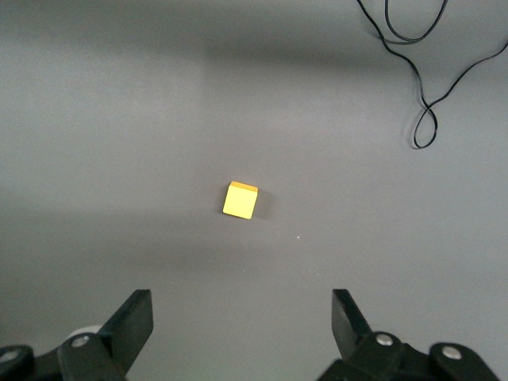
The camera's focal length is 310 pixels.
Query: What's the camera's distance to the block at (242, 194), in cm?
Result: ~52.6cm
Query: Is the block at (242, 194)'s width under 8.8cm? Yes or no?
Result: Yes
